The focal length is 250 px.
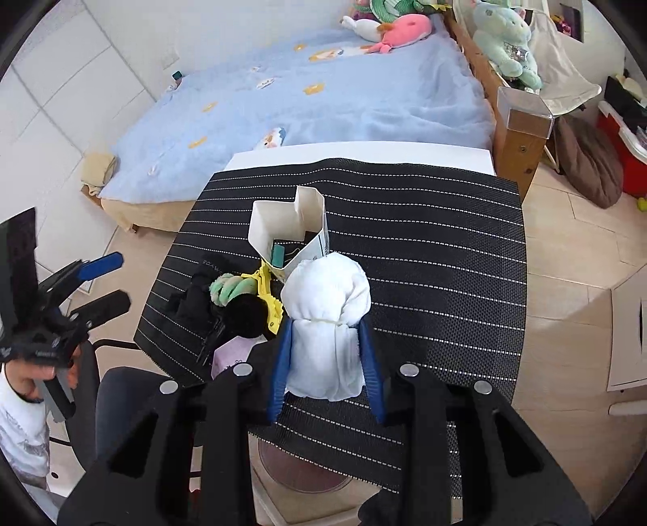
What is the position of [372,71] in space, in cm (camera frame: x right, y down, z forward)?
(14.2, -55.8, 55.9)

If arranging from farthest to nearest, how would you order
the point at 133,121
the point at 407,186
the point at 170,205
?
the point at 133,121
the point at 170,205
the point at 407,186

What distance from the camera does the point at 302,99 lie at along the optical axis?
0.567 meters

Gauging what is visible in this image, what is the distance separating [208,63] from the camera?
1.222 metres

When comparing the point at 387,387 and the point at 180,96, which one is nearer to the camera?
the point at 387,387

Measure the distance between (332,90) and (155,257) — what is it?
1.185 m

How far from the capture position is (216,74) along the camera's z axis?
1143 mm

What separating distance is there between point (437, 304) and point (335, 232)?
4.55 inches

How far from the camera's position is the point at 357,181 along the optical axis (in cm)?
25.9

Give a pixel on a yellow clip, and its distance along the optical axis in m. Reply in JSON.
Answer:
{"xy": [268, 297], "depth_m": 0.205}

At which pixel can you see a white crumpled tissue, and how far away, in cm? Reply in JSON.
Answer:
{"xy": [325, 319], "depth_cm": 11.7}

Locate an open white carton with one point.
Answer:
[291, 234]

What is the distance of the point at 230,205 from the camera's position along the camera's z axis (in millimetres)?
316

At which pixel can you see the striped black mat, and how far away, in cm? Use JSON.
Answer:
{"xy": [425, 242], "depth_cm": 20.3}

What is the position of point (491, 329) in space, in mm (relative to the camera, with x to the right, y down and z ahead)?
(128, 51, 154)

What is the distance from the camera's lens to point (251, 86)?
0.784m

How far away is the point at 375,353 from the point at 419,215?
0.168 meters

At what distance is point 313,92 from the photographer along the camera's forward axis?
57.8 centimetres

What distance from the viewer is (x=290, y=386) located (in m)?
0.109

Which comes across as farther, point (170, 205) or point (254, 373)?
point (170, 205)

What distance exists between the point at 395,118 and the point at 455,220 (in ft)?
0.772
